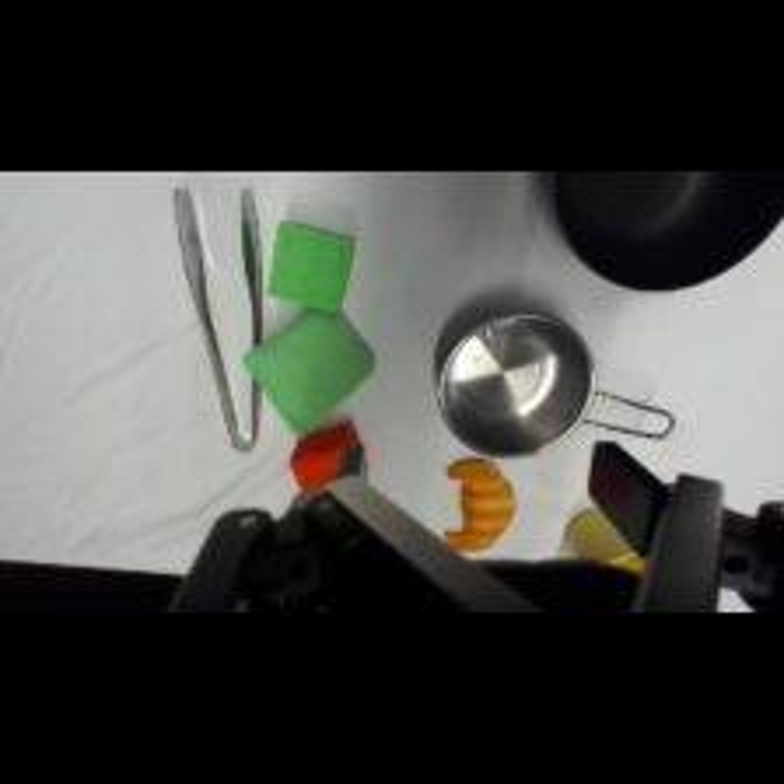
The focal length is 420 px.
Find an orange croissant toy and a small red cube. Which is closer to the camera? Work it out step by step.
Orange croissant toy: pixel (481, 502), depth ~ 42.8 cm
Small red cube: pixel (327, 460), depth ~ 38.1 cm
Compare the depths: 38.1 < 42.8
Answer: small red cube
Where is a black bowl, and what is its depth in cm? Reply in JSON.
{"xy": [673, 225], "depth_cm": 35.6}
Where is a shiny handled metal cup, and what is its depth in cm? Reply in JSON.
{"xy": [512, 383], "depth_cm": 40.6}
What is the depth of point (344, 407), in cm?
41.5
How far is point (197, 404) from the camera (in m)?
0.411
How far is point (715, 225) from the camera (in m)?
0.340
